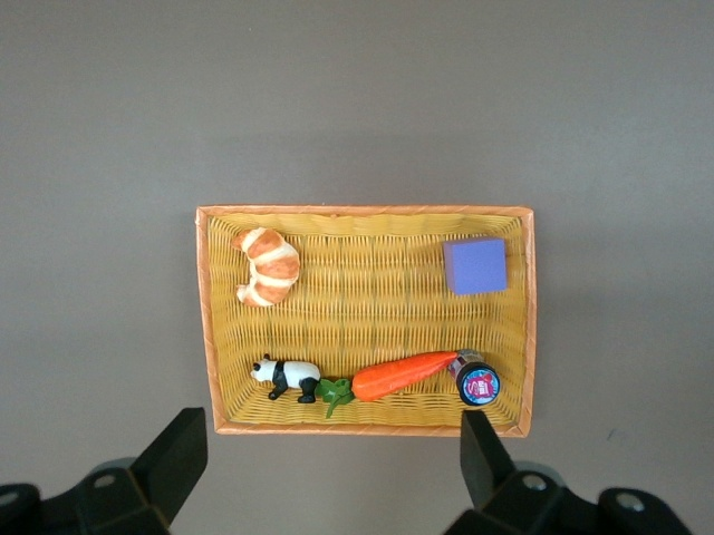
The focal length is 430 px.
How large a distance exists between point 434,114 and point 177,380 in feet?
1.628

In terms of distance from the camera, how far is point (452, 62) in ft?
1.764

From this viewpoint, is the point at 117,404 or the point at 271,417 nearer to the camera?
the point at 271,417

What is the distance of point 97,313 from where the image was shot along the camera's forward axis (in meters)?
0.587

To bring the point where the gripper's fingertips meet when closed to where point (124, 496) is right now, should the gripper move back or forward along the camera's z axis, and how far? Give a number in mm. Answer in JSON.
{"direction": "back", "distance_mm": 66}

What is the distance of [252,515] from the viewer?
24.54 inches

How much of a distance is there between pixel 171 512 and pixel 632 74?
0.653 metres

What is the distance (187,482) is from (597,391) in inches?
23.69

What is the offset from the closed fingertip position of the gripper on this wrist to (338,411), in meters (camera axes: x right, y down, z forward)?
(-0.018, 0.120, 0.398)

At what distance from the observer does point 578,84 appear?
539mm

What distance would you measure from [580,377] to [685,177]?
293mm

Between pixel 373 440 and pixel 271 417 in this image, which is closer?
pixel 271 417

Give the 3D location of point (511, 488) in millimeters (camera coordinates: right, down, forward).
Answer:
(37, 53, 104)

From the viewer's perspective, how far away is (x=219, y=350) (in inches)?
21.27

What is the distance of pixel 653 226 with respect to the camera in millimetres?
560

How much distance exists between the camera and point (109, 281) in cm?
58.1

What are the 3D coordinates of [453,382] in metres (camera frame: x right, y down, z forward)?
(0.124, 0.148, 0.579)

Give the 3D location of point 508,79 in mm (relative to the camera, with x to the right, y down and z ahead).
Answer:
(185, -242, 539)

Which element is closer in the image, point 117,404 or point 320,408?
point 320,408

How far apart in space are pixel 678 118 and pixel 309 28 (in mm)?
479

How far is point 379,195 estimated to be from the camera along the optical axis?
1.839ft

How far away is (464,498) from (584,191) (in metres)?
0.455

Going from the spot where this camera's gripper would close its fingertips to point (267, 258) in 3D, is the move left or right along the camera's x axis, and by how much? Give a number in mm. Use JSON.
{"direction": "left", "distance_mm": 102}

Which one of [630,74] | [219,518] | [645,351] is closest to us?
[630,74]

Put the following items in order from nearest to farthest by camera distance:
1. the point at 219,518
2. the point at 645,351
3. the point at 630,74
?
the point at 630,74, the point at 645,351, the point at 219,518

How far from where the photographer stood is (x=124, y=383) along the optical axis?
0.599m

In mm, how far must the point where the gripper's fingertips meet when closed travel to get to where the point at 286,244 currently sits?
394
